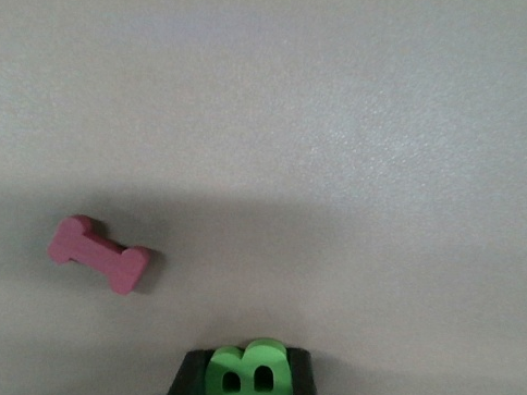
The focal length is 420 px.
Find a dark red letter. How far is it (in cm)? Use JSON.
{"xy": [98, 252], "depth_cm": 14.0}
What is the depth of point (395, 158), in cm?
14.9
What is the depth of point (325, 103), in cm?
14.7
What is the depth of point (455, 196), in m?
0.151
